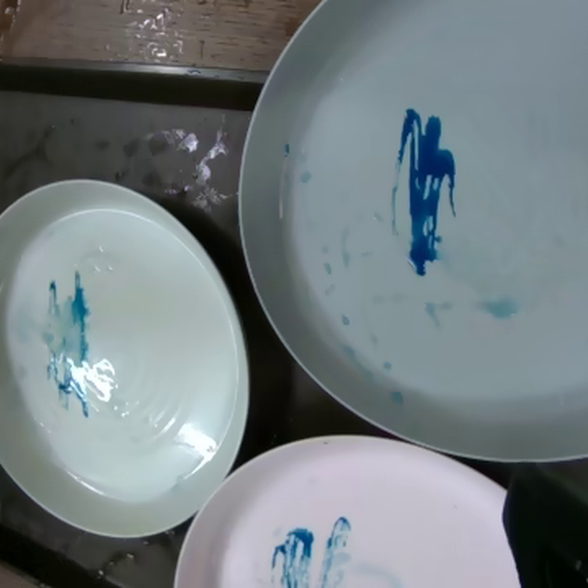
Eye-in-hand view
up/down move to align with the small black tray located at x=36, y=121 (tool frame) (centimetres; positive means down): -4
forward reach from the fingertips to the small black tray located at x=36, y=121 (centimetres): 23
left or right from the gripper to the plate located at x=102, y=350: left
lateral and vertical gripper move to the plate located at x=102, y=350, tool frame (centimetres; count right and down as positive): [-8, 8]
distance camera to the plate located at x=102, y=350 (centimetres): 29
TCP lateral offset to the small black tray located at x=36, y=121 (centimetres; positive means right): -12
